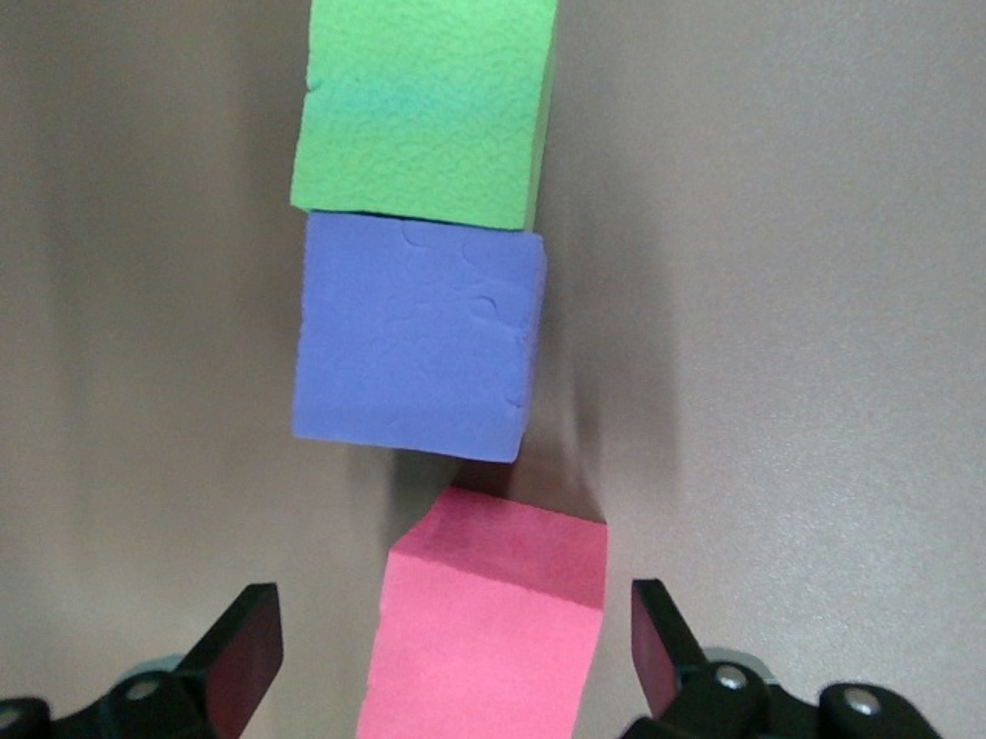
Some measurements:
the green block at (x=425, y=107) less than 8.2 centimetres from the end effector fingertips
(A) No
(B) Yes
A
